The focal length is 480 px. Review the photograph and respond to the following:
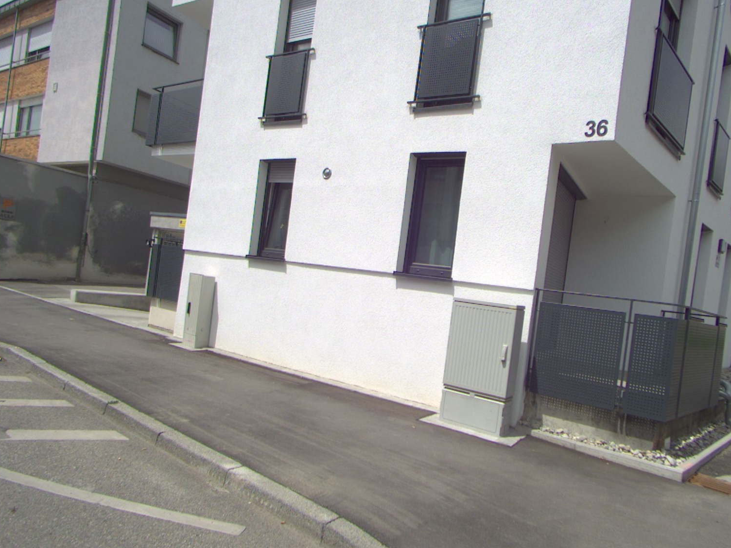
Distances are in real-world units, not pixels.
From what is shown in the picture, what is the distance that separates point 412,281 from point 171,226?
9100 mm

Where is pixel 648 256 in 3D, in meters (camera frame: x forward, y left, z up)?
(6.91, -4.20, 0.24)

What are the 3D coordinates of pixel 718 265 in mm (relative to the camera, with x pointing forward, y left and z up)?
(8701, -6670, 163)

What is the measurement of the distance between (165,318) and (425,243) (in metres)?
5.64

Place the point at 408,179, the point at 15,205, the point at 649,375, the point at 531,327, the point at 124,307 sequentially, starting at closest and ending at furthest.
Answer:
the point at 649,375 → the point at 531,327 → the point at 408,179 → the point at 124,307 → the point at 15,205

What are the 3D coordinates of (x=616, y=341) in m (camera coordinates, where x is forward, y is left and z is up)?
(4.91, -2.65, -0.68)

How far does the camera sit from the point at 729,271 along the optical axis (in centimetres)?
976

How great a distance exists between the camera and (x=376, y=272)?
6.66m

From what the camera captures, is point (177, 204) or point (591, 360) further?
point (177, 204)

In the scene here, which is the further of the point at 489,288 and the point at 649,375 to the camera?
the point at 489,288

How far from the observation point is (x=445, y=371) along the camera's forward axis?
5951 millimetres

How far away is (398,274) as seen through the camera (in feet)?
20.7

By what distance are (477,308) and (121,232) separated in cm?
1508

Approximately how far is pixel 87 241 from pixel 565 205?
1472 centimetres

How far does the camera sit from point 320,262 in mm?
7202

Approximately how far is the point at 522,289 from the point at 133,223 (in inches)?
605

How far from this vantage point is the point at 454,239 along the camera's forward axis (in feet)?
21.2

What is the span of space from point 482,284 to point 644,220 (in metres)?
3.15

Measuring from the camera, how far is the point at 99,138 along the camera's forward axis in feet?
52.0

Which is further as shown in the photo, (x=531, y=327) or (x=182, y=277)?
(x=182, y=277)

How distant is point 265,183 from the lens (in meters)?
8.22

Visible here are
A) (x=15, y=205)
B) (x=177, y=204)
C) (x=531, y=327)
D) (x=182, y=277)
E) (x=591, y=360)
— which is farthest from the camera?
(x=177, y=204)

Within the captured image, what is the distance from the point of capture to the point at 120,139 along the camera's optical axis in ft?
52.6
